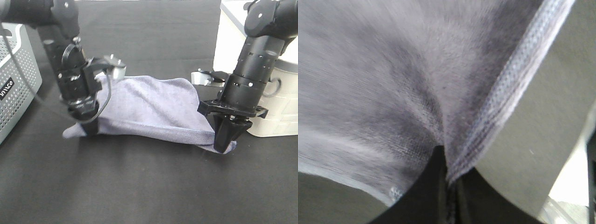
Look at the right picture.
The z-distance from the camera to pixel 433,181 is 83 mm.
The picture puts pixel 586,107 at a depth of 237 mm.
The picture puts pixel 415,185 at a depth of 80 mm.
The distance from the camera to pixel 519,129 is 222 mm.
Pixel 433,181 lies at a distance from pixel 543,70 of about 164 mm.
